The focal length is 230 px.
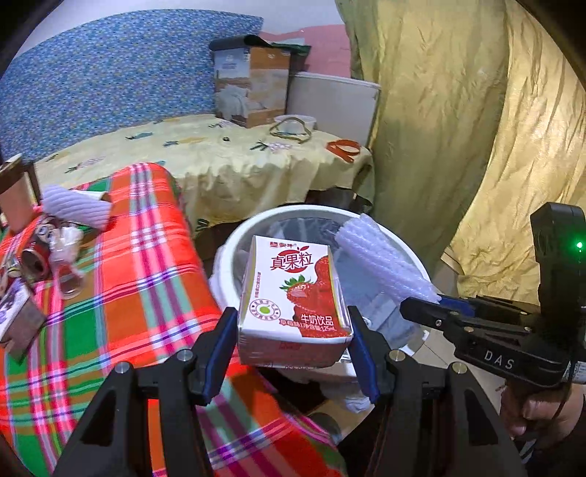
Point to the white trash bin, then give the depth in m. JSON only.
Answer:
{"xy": [234, 241], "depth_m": 0.237}

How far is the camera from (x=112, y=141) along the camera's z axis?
782 mm

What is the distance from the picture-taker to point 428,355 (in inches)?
26.82

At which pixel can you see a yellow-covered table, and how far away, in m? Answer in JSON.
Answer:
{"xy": [227, 157], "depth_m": 0.632}

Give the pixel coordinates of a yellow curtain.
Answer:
[476, 146]

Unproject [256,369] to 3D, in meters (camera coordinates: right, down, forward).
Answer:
(-0.025, 0.088, 0.157)

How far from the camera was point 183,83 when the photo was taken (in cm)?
98.3

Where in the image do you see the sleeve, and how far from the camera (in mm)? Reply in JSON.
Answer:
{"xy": [381, 260], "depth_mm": 174}

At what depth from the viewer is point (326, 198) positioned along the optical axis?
1.08 m

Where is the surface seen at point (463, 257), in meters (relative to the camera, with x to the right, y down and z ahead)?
(0.765, 0.010, 0.775)

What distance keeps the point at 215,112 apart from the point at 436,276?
162.8 cm

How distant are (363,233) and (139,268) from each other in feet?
0.70

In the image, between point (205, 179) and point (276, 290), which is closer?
point (276, 290)

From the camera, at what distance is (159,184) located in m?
0.33

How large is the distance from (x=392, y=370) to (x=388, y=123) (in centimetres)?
102.6

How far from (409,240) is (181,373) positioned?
101.7cm

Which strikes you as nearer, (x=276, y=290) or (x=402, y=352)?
(x=402, y=352)

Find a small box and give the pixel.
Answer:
(14, 319)

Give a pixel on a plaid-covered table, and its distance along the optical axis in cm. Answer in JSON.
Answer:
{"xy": [139, 279], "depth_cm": 18.1}

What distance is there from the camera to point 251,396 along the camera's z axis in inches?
5.10

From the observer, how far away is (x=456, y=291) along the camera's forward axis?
83.3 cm

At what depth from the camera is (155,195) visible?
296 millimetres

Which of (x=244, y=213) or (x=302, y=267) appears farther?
(x=244, y=213)
